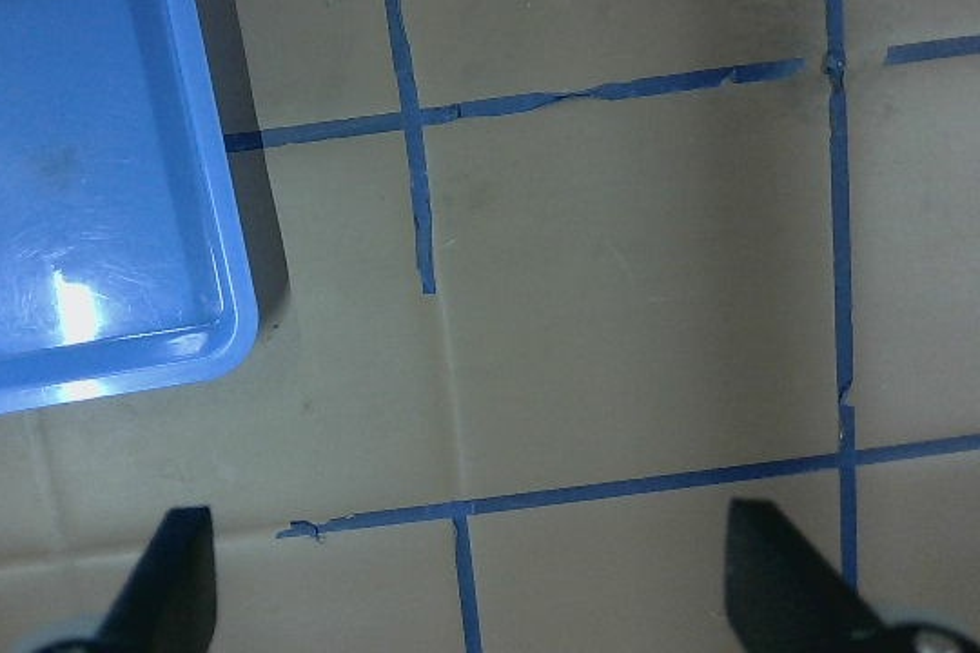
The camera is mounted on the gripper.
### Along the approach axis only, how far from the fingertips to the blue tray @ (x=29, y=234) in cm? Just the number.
32.3

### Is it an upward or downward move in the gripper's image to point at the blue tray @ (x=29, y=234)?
up

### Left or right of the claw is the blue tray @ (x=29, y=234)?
left

